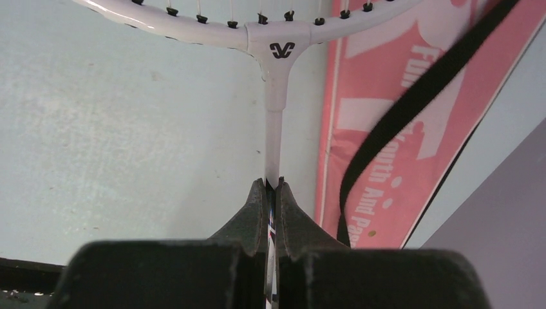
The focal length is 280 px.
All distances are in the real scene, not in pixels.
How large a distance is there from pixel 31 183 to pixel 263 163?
18.5cm

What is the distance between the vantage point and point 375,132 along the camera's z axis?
0.714 ft

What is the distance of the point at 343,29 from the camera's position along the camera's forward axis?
0.095m

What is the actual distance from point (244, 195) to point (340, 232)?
0.329ft

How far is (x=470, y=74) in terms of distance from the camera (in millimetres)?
220

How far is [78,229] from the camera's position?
0.812ft

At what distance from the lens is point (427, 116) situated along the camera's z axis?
8.70 inches

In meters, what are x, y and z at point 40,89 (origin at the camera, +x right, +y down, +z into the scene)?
(-0.158, -0.044, 0.185)

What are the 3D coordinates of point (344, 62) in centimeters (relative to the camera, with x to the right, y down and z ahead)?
(5.1, -6.8, 20.5)

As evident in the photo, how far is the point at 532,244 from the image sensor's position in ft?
1.075

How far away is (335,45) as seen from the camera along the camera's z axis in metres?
0.201

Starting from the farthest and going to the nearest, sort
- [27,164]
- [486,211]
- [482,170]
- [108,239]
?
1. [486,211]
2. [482,170]
3. [108,239]
4. [27,164]

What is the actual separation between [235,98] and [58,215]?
184 millimetres

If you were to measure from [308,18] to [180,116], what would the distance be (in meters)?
0.121

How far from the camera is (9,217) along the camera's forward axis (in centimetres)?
22.7

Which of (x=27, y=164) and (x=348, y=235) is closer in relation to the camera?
(x=27, y=164)

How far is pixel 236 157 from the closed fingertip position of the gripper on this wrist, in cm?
10.2

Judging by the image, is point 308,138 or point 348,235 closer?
point 308,138

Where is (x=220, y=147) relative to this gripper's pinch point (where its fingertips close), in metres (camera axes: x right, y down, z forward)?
(-0.045, -0.023, 0.088)

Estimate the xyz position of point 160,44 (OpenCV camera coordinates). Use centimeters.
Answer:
(-7.9, -7.5, 18.8)

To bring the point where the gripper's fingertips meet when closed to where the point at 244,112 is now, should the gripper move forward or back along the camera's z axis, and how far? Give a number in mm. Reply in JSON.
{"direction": "forward", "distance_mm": 76}

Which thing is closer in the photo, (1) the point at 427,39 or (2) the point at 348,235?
(1) the point at 427,39

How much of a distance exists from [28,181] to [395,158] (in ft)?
0.969

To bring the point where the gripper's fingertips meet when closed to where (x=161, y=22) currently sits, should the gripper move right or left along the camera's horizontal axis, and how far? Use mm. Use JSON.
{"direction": "left", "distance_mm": 32}

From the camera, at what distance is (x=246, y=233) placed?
3.14 inches

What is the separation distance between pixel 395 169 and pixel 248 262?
226 mm

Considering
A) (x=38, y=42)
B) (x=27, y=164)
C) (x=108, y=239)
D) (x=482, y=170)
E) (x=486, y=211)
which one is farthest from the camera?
(x=486, y=211)
